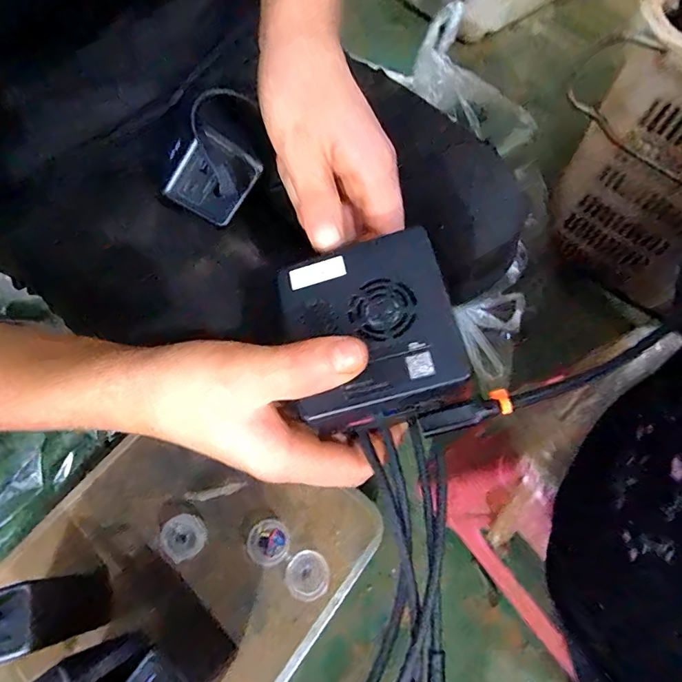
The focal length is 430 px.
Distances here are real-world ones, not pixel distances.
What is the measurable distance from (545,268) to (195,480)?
2.153 ft

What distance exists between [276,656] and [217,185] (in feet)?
1.398

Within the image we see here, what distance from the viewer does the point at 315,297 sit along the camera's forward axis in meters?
0.195

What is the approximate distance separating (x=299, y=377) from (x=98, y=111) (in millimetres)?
280

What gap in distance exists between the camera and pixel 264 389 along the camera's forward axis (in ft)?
0.559

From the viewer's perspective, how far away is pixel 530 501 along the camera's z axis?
34.4 cm

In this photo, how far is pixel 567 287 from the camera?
746 mm

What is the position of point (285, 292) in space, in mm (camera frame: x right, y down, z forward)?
(-26, -22, 200)

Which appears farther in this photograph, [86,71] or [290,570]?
[290,570]

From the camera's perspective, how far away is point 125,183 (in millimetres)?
338

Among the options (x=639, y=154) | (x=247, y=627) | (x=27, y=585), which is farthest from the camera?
(x=639, y=154)

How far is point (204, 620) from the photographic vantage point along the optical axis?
0.432 m

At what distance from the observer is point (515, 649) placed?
0.530m

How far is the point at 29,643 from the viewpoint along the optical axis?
31.6 centimetres

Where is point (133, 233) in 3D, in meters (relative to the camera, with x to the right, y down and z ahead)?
(-0.170, -0.088, 0.353)

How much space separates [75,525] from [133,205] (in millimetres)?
345

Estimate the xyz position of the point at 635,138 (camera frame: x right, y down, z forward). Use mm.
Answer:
(348, -239, 510)

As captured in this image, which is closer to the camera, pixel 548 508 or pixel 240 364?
pixel 240 364

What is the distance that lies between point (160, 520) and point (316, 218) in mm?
408

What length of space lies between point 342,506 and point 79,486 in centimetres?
28.6

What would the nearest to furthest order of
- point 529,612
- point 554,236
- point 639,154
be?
point 529,612, point 639,154, point 554,236

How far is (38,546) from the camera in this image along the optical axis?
450 millimetres

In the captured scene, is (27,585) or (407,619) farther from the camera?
(27,585)
